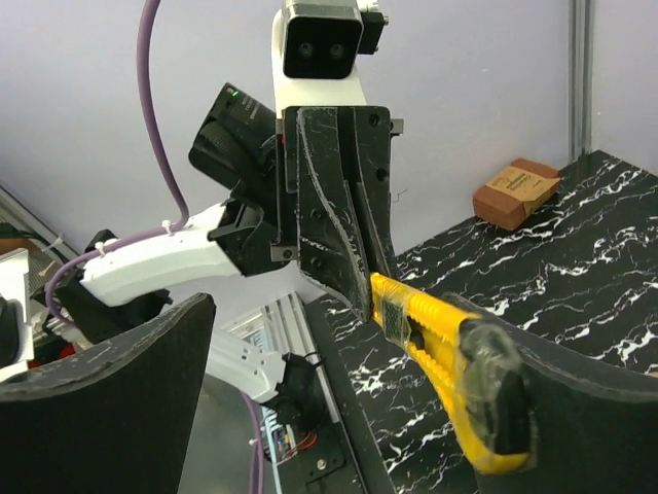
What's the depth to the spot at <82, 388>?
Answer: 0.070 m.
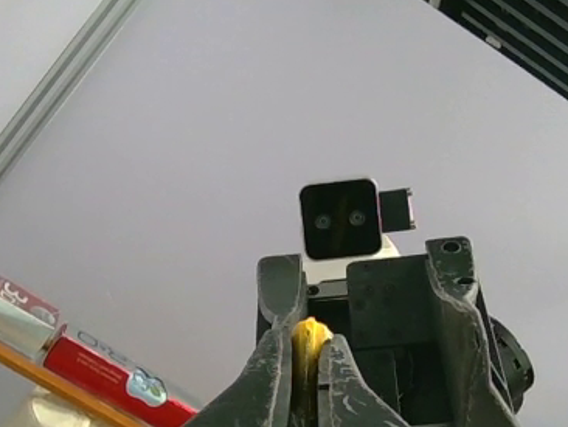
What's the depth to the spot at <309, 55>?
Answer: 0.915 m.
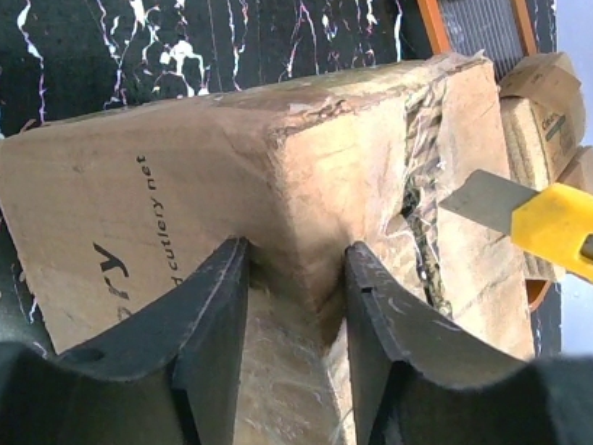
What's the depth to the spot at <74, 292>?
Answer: 0.246 m.
